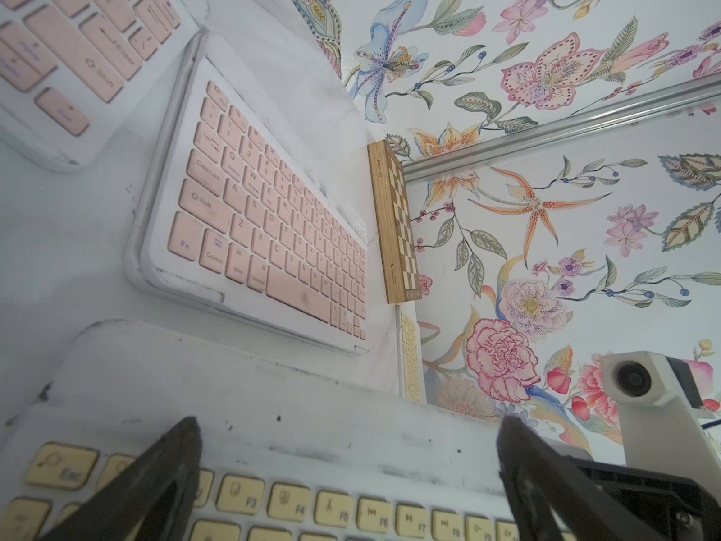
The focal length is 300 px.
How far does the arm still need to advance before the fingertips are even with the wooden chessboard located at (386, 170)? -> 42.1 centimeters
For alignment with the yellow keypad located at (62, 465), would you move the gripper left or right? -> left
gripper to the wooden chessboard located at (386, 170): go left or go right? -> right
